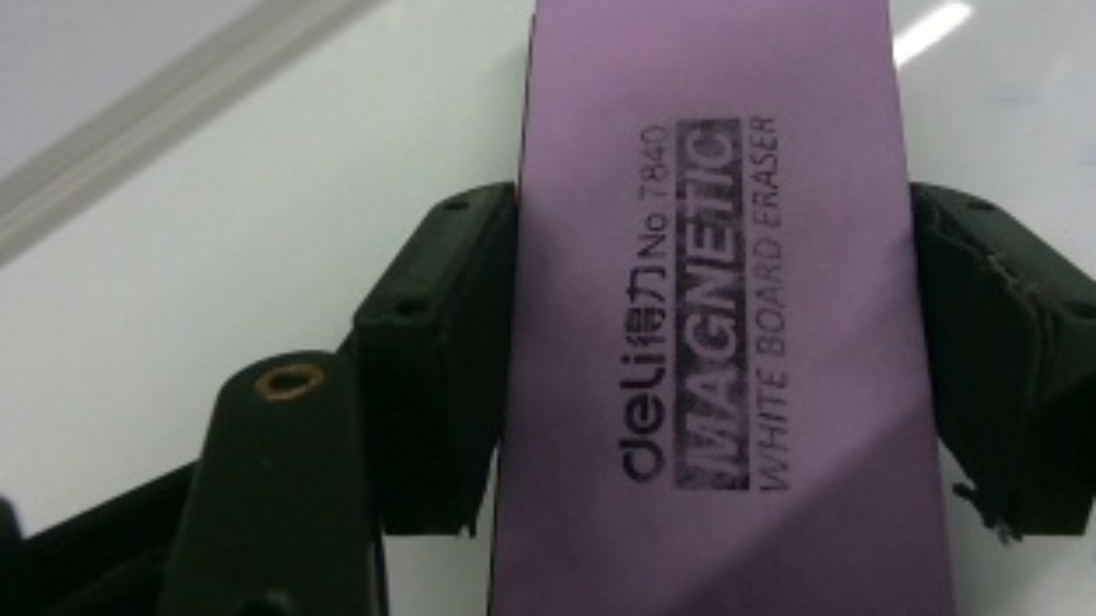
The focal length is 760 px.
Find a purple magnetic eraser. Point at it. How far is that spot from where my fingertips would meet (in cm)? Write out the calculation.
Where the fingertips would meet: pixel (706, 261), depth ≈ 11.2 cm
Purple magnetic eraser: pixel (723, 488), depth ≈ 7.6 cm
Ahead = object depth - fingertip depth = 7.6 - 11.2 = -3.6 cm
Right of the fingertips ≈ -0.2 cm
Down from the fingertips ≈ 2.1 cm
Straight-line distance = √(ahead² + right² + down²) = √((-3.6)² + (-0.2)² + 2.1²) = 4.2 cm
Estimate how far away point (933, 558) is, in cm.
7.2
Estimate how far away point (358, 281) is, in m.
0.131
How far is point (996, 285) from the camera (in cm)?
7.0
